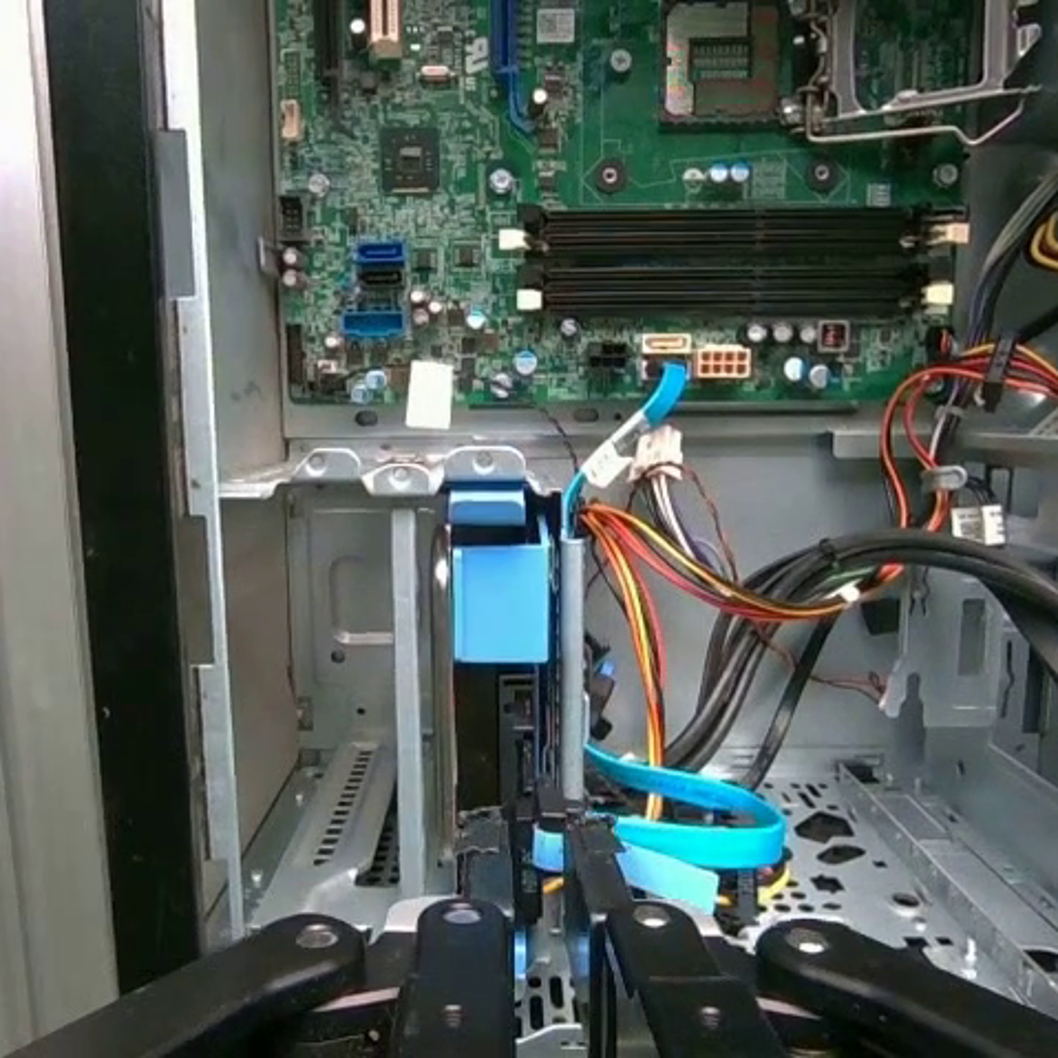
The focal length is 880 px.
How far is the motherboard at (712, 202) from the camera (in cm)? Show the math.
Real size ≈ 24.2 cm
Opposite edges: (281, 202), (959, 202)
Apparent size = 959 − 281 = 678 px
Depth = focal length × real size / apparent size = 880 × 24.2 / 678 = 31.4 cm
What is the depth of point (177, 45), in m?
0.17
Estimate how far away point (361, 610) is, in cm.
35.5
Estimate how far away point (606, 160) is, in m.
0.31
